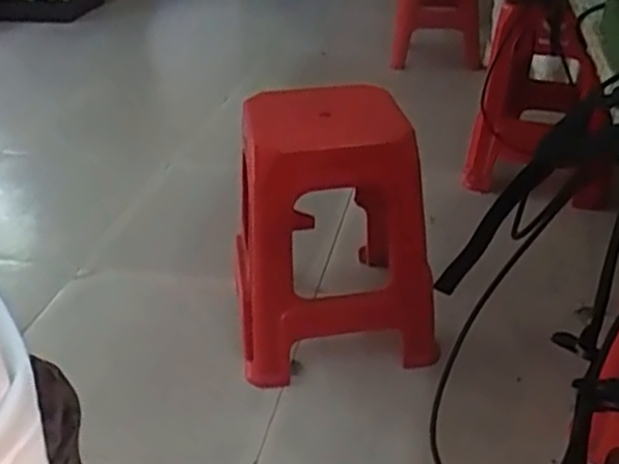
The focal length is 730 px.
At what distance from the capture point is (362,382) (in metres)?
1.381

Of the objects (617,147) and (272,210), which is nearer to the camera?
(617,147)

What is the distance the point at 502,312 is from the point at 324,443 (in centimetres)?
48.3

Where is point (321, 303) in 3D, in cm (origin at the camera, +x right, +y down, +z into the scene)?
(2.2, 13.4, 136.0)

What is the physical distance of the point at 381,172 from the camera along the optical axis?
49.58 inches

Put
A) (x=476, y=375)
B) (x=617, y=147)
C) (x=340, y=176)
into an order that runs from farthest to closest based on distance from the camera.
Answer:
(x=476, y=375) > (x=340, y=176) > (x=617, y=147)

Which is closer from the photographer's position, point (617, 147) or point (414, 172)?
point (617, 147)

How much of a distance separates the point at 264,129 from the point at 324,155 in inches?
5.13

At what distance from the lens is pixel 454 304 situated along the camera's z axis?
1424mm

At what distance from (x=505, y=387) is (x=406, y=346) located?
7.67 inches

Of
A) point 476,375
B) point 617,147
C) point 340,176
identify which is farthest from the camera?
point 476,375

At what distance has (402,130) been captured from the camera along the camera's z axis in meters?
1.321

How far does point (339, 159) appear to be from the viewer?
123.4cm

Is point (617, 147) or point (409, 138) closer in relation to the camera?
point (617, 147)

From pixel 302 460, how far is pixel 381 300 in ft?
1.030

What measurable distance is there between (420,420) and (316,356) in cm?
29.1

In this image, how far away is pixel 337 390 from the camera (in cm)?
136.5

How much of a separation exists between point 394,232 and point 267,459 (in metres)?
0.467

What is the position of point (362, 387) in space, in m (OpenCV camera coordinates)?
(0.100, 0.292, 1.365)

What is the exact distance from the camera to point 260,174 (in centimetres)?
123.7

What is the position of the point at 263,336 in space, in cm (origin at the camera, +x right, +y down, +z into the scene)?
(-8.8, 19.9, 138.9)

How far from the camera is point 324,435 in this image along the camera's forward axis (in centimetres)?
128.3

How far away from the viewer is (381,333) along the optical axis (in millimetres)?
1404
